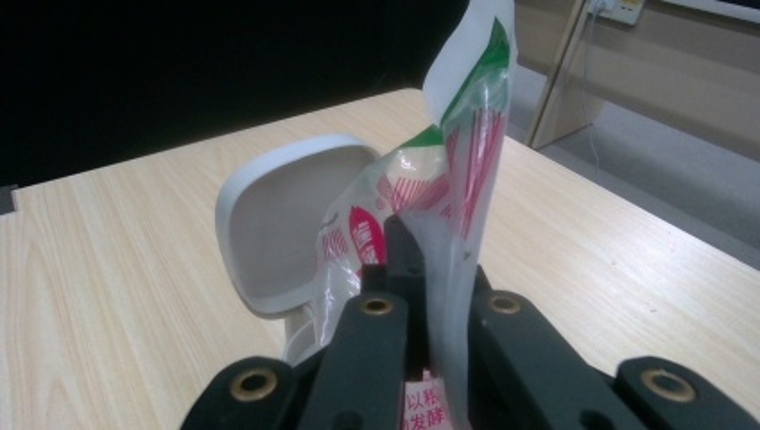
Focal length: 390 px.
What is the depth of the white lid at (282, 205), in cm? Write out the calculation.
True size ≈ 7.0 cm
Edges: (241, 296), (314, 138)
Size in the image = √((314 − 241)² + (296 − 138)²) = 174 px
Distance = focal length × true size ÷ size in the image = 390 × 7.0 ÷ 174 = 15.7 cm
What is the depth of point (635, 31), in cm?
136.0
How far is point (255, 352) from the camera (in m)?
0.270
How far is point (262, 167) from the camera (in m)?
0.133
